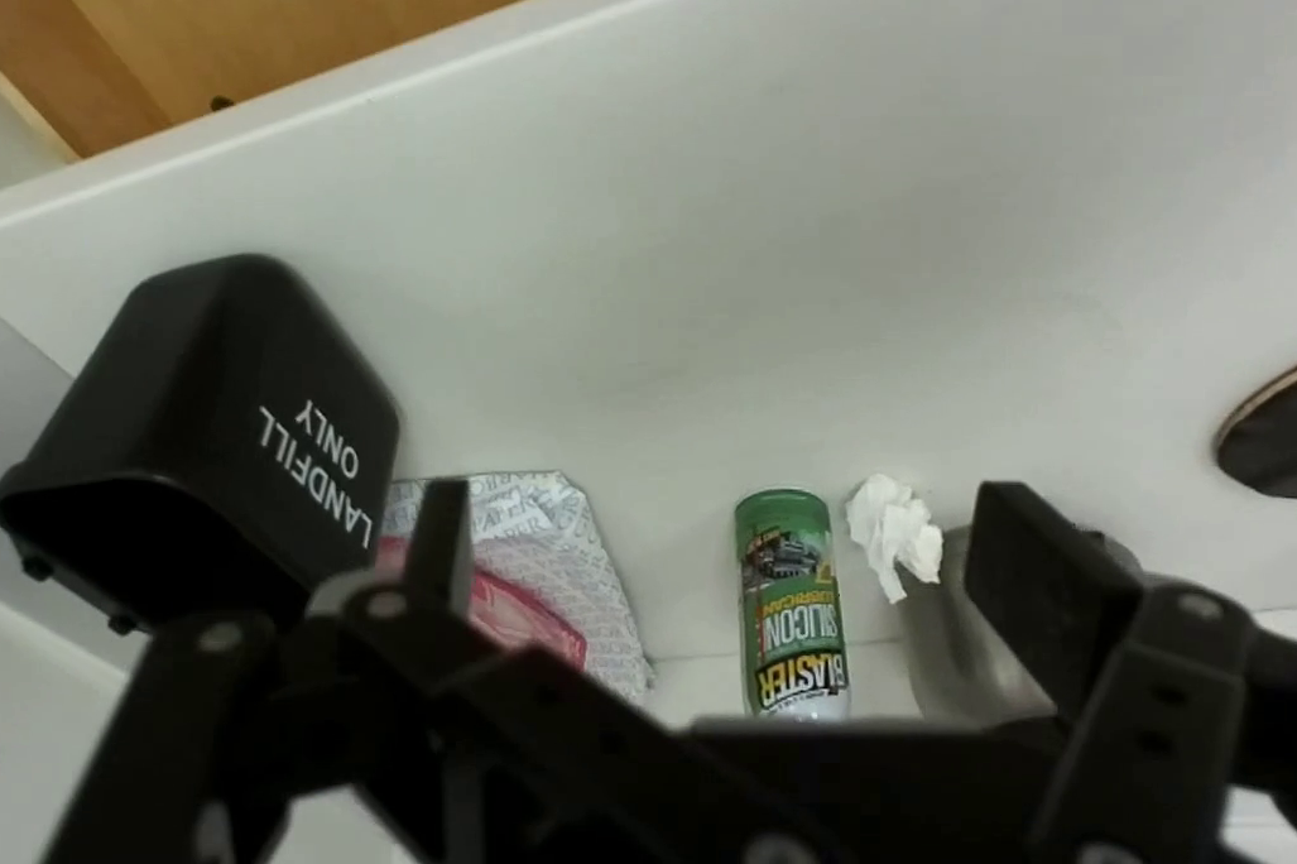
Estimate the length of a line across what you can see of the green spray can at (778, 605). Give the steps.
Real size ≈ 6.2 cm
Edges: (740, 608), (840, 602)
Apparent size = sqrt((840 - 740)^2 + (608 - 602)^2) = 100 px
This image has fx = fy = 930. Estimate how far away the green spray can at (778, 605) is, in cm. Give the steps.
Depth = focal length * real size / apparent size = 930 * 6.2 / 100 = 57.7 cm
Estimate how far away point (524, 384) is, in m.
0.58
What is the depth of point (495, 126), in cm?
43.3
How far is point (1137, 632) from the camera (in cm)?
11.1
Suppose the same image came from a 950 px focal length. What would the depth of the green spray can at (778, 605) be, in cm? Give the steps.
Depth = focal length * real size / apparent size = 950 * 6.2 / 100 = 58.9 cm
